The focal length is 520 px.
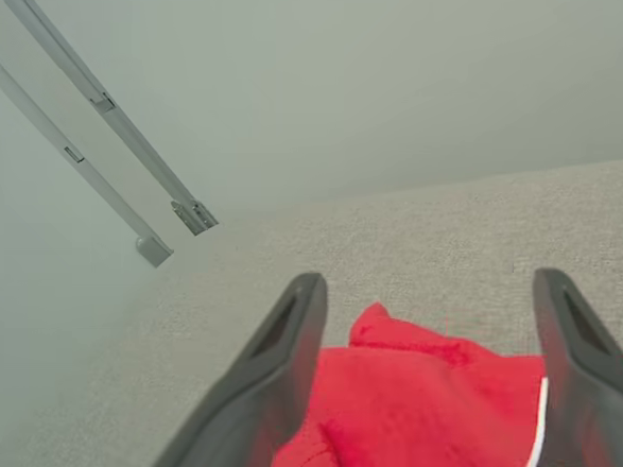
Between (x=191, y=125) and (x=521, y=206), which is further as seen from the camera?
(x=191, y=125)

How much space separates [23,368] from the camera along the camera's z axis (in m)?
1.016

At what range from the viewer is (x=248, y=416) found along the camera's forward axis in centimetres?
7.6

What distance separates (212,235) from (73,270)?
1.873ft

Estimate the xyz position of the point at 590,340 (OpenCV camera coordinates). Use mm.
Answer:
(48, 18, 82)

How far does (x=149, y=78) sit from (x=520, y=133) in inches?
27.39

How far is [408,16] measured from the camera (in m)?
0.680

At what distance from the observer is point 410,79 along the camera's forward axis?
2.431 feet

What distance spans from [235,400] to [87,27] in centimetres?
108.9

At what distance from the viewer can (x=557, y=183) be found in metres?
0.374

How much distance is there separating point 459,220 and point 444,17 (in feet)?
1.241

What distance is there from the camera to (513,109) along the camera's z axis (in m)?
0.682

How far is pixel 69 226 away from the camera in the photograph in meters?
1.110

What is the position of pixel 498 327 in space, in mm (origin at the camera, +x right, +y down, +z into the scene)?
(103, 53, 276)

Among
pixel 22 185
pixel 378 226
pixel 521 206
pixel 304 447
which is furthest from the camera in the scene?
pixel 22 185

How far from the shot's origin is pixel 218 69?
36.72 inches

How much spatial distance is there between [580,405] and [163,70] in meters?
1.031

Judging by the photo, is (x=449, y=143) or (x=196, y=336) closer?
(x=196, y=336)

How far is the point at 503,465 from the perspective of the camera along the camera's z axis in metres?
0.174

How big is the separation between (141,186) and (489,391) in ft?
3.686

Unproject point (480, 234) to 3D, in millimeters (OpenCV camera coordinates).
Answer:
(120, 1, 359)

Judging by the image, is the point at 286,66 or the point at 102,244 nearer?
the point at 286,66

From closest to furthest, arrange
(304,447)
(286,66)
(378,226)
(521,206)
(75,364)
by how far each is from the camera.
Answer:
(304,447)
(521,206)
(378,226)
(75,364)
(286,66)
